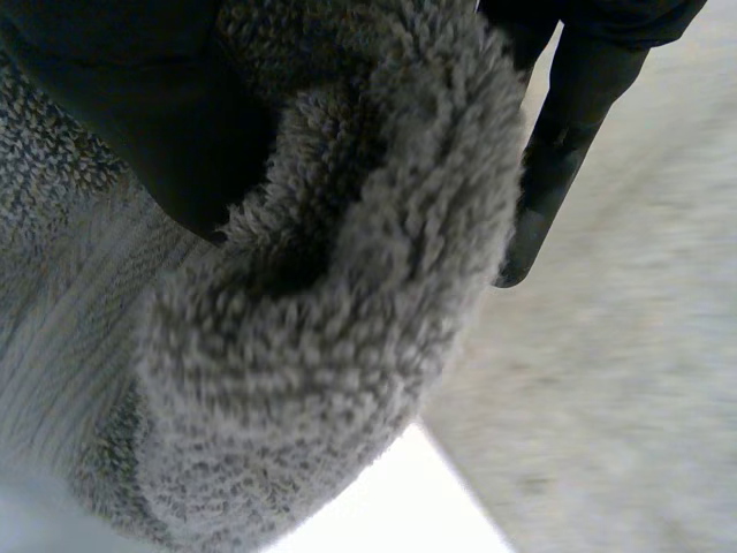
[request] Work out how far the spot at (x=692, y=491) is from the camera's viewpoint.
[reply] Roughly 47.9 cm
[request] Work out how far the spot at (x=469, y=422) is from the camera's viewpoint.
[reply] Roughly 58.5 cm
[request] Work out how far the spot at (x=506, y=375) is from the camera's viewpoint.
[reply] Roughly 58.0 cm
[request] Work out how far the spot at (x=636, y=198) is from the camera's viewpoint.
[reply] Roughly 56.4 cm
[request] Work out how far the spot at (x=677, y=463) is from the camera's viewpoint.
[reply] Roughly 48.9 cm
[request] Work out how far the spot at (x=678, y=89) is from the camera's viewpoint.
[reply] Roughly 57.2 cm
